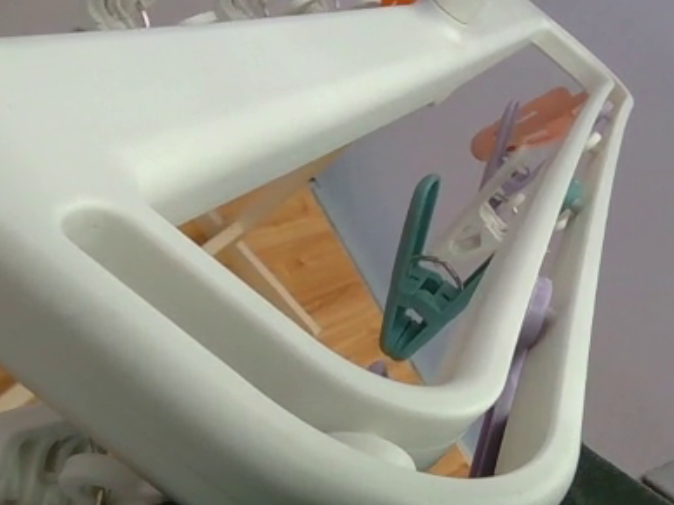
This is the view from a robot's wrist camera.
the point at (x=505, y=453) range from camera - 9 cm
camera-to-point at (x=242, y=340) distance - 8 cm
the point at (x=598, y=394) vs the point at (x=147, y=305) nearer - the point at (x=147, y=305)
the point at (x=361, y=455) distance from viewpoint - 7 cm
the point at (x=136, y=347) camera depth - 7 cm
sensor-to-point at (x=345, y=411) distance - 8 cm
